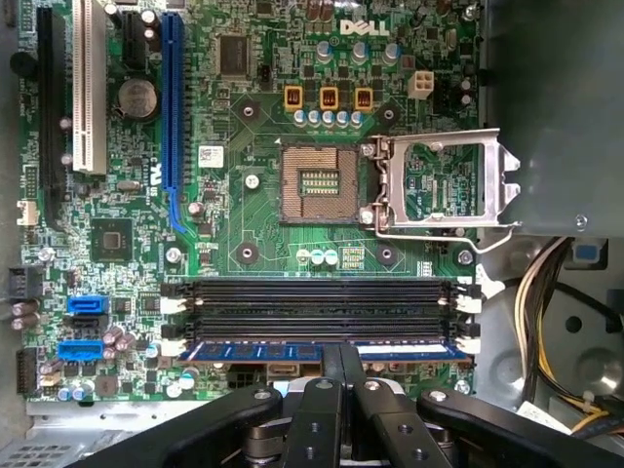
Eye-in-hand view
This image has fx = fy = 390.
1. The ram at (x=292, y=351) farther than point (x=361, y=414) by? Report lengths in inches.
Just about 3.3 in.
2. Point (x=212, y=55) farther than point (x=491, y=427) by? Report lengths in inches.
Just about 4.4 in.
3. Depth of point (x=91, y=227) from the viewer? Report lengths in inches.
About 8.0 in from the camera.
